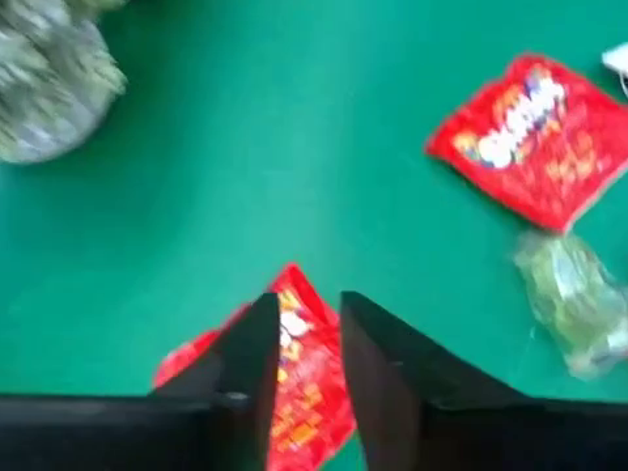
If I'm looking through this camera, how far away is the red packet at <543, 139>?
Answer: I'd say 0.201 m.
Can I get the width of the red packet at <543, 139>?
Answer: Somewhere near 0.073 m.
